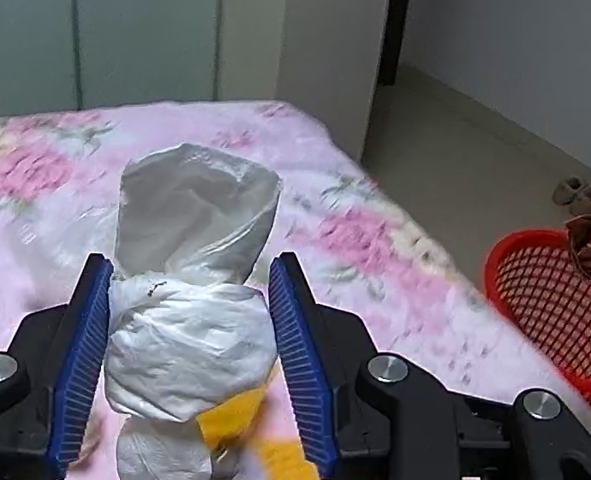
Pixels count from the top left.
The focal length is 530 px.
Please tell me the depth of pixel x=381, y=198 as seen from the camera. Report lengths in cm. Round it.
49 cm
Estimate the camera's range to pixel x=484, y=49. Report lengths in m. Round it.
2.20 m
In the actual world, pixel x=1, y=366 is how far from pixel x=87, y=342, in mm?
20 mm
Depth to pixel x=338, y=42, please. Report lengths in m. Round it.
1.18 m
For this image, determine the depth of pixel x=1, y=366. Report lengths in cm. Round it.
7 cm
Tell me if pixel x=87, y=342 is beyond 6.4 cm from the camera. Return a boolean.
true
